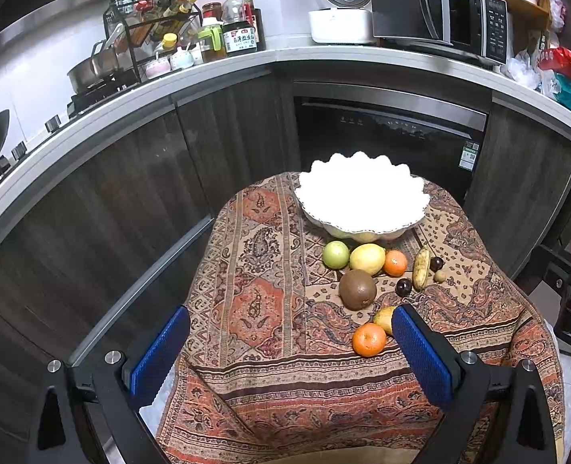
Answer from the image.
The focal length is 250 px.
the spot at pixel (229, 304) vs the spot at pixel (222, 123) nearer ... The spot at pixel (229, 304).
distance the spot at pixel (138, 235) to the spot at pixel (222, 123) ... 354 mm.
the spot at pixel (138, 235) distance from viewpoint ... 490 mm.
